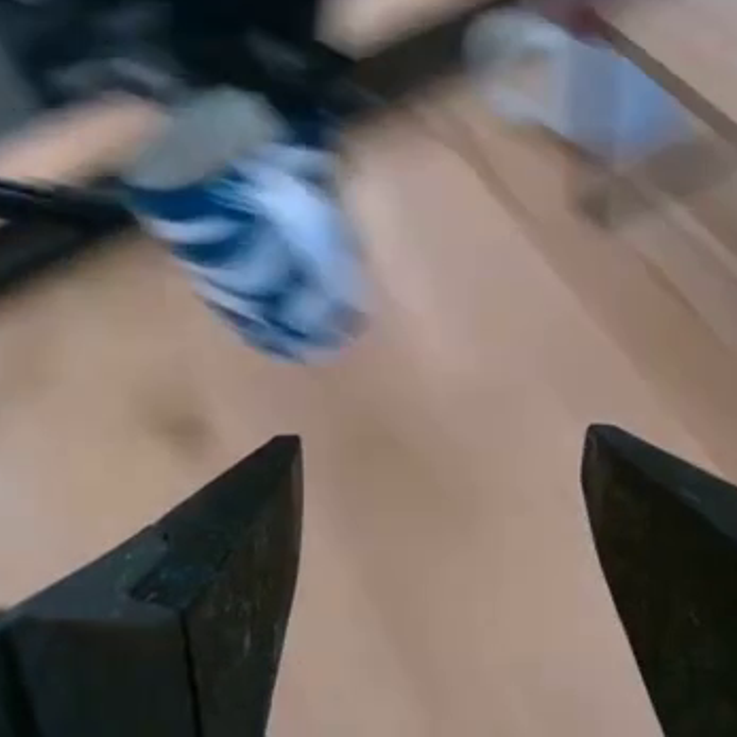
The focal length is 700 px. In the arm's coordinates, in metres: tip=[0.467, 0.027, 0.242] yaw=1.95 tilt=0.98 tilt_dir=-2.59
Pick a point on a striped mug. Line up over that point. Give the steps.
Striped mug: pixel (260, 241)
Spot straight below the gripper: (537, 702)
Gap right in the image ≈ -0.081 m
Gap up in the image ≈ 0.151 m
Image right, in the arm's axes = (cos(yaw), sin(yaw)) = (cos(1.95), sin(1.95)) = (-0.370, 0.929)
Image up, in the arm's axes = (-sin(yaw), cos(yaw)) = (-0.929, -0.370)
Move = gap right · image right + gap up · image up = -0.081 · (-0.370, 0.929) + 0.151 · (-0.929, -0.370) = (-0.110, -0.131) m
Target = tip + move = (0.467, 0.027) + (-0.110, -0.131) = (0.357, -0.104) m
Distance to move = √((-0.110)² + (-0.131)²) = 0.171 m
Lined up to begin with (within 0.02 m)? 0.171 ≥ 0.02, so no
